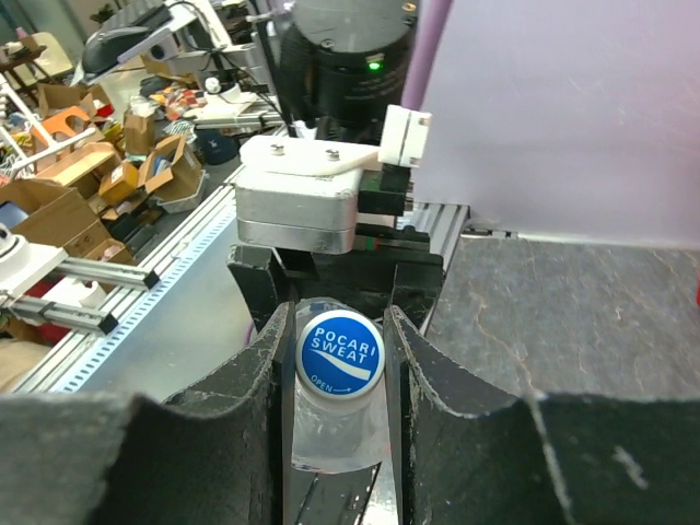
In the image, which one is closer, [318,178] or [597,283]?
[318,178]

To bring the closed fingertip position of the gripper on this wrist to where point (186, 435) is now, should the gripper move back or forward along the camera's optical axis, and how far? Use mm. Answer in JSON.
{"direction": "back", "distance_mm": 117}

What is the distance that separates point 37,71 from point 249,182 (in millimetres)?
5631

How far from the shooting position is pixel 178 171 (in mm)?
2528

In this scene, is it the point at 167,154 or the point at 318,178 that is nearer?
the point at 318,178

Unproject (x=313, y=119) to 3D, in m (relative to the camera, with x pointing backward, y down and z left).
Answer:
(-0.228, -0.077, 0.019)

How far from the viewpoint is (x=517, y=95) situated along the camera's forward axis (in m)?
0.607

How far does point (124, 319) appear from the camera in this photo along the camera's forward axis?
0.726 metres

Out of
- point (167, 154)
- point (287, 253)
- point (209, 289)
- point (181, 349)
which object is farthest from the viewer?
point (167, 154)

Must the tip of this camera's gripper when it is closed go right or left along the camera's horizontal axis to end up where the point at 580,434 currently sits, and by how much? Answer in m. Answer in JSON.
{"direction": "right", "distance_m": 0.020}

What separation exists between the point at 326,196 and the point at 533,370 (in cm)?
45.0

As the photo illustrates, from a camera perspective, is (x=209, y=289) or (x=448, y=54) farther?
(x=209, y=289)

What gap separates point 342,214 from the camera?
0.468 feet

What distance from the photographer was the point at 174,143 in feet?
8.786

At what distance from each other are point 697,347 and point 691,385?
2.14 inches

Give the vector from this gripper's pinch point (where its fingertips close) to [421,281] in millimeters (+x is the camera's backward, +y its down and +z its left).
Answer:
(-42, -10, -35)

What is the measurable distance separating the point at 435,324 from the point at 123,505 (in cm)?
57.4

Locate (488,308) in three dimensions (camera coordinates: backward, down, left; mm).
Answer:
(-583, 61, -191)

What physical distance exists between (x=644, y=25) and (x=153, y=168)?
2.605 meters

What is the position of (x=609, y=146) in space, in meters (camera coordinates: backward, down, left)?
(-0.601, -0.167, -0.371)

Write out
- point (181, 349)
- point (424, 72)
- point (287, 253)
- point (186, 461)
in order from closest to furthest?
1. point (186, 461)
2. point (424, 72)
3. point (287, 253)
4. point (181, 349)

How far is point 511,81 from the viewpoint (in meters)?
0.597

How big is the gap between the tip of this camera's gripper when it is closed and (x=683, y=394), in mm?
474

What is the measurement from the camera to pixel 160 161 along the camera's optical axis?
102.64 inches

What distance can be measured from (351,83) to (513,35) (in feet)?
1.575

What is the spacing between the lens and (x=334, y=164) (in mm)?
145

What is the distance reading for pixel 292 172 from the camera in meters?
0.144
